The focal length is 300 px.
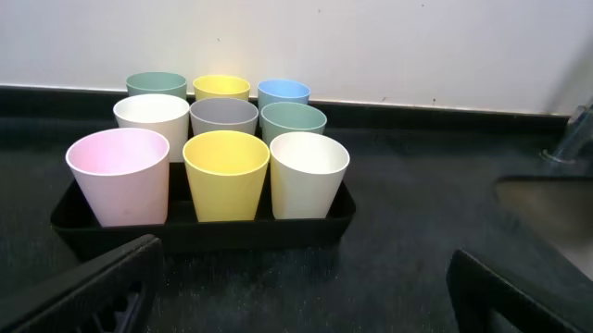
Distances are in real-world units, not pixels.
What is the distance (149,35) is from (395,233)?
0.408 meters

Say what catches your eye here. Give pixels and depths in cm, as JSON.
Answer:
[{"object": "black tray", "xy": [345, 215], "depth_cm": 30.0}]

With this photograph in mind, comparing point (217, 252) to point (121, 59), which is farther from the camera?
point (121, 59)

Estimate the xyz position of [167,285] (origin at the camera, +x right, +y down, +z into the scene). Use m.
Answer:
(-0.099, 0.096, 0.242)

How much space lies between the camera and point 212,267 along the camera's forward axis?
262 millimetres

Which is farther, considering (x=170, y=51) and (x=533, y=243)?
(x=170, y=51)

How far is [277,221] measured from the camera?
26.5 cm

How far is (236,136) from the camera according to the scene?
28.3cm

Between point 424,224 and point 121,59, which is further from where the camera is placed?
point 121,59

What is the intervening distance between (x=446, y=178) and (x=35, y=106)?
1.985 feet

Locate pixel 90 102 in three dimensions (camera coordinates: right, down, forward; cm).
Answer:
(-29.4, -9.6, 43.9)

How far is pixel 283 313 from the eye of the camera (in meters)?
0.234

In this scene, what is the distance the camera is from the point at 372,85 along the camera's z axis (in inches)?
19.79

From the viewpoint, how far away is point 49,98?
42.9cm

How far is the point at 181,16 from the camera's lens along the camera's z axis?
402 millimetres

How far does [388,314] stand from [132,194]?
0.228m

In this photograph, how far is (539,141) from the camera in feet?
1.967

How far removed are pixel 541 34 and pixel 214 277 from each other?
0.640 m
